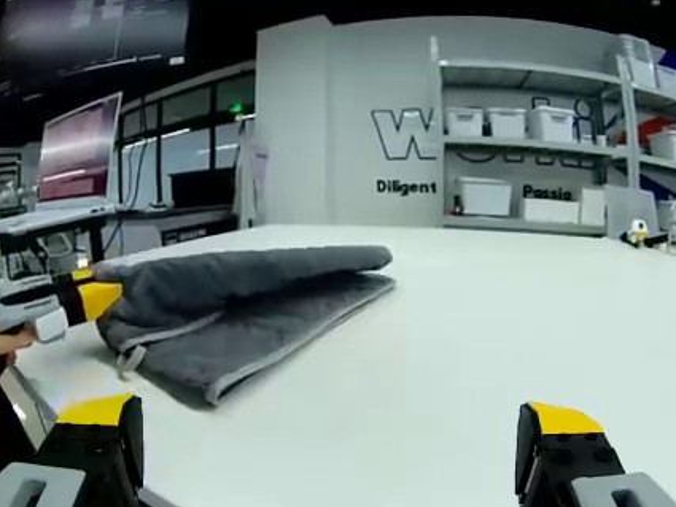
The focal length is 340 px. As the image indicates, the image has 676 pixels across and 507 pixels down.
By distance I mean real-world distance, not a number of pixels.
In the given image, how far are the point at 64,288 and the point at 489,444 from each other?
0.335 m

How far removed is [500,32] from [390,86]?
4.010 feet

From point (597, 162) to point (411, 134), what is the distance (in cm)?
176.0

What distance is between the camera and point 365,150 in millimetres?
2920

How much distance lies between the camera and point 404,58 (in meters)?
2.652

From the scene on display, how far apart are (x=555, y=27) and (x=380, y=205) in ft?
8.329

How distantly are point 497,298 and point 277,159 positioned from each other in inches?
110.36

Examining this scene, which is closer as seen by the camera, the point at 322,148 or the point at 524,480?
the point at 524,480

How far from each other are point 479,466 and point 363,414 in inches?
3.26

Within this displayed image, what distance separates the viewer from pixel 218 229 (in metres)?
2.767

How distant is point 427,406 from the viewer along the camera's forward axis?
0.666 ft

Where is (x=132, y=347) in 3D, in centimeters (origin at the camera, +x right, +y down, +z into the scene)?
(-17.6, 8.2, 24.3)

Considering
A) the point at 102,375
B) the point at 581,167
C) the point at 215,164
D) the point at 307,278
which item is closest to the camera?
the point at 102,375

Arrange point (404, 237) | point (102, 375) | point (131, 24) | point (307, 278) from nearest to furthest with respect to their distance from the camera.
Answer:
point (102, 375) < point (307, 278) < point (131, 24) < point (404, 237)

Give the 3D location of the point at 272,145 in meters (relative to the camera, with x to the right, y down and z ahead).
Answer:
(-0.594, -0.998, 2.942)

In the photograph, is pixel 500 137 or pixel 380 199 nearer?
pixel 500 137

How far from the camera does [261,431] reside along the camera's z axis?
0.585 ft

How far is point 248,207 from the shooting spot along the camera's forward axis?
281.0cm

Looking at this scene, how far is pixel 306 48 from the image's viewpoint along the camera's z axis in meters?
2.686

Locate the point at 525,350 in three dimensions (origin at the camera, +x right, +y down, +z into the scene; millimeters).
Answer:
(173, 88, 265)

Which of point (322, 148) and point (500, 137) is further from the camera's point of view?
point (322, 148)

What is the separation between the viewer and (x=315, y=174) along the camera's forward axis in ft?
9.433

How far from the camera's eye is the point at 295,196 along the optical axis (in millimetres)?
2967
